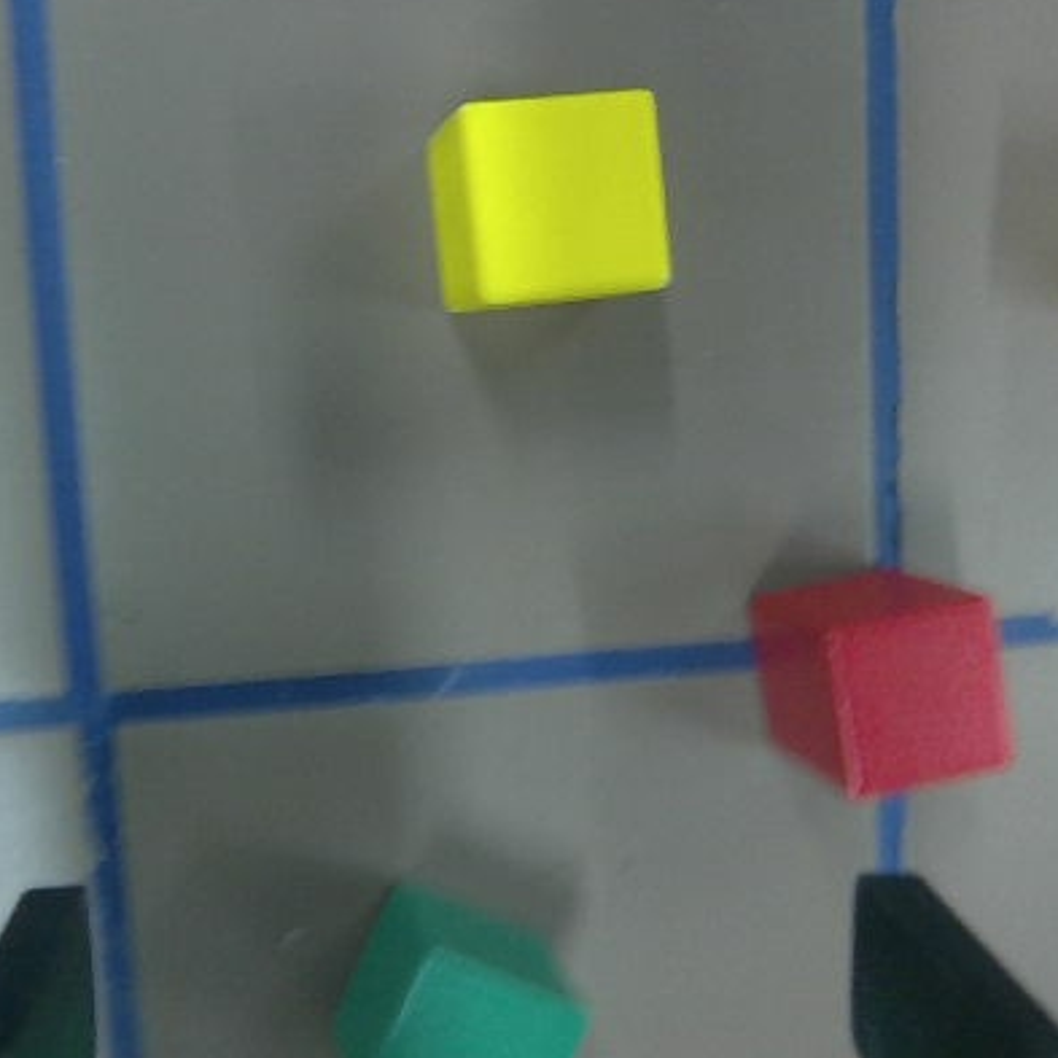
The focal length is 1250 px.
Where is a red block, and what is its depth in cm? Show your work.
Position in the image: (881, 668)
Edge pixels: (765, 702), (998, 663)
Apparent span = √((998 - 765)² + (702 - 663)²) = 236 px
True span ≈ 6.9 cm
Depth = focal length · true span / apparent span = 1250 · 6.9 / 236 = 36.5 cm
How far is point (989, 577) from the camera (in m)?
0.419
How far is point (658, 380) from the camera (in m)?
0.405
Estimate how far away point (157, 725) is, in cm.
40.4
